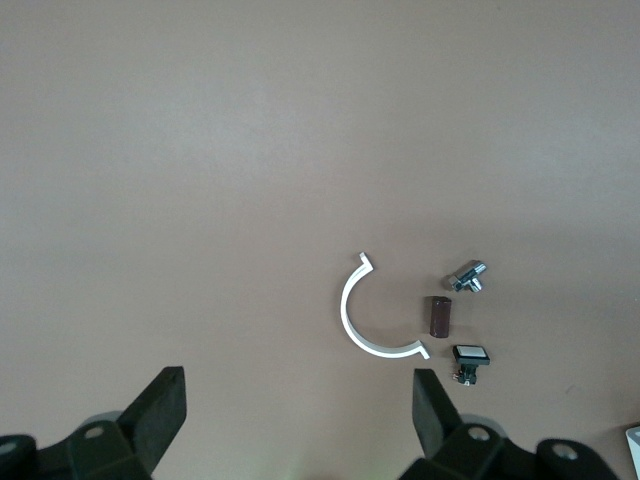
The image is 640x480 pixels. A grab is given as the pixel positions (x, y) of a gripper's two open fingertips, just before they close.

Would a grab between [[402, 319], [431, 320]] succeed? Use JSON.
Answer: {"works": false, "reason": "finger_hits_object"}

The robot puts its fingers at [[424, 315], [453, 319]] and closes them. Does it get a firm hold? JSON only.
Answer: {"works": true}

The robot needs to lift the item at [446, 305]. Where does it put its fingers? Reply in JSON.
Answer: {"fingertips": [[424, 314], [453, 316]]}

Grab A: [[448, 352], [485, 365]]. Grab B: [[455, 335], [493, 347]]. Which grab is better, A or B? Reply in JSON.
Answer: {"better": "A", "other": "slips"}

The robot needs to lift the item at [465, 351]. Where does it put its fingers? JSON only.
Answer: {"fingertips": [[447, 352], [490, 352]]}

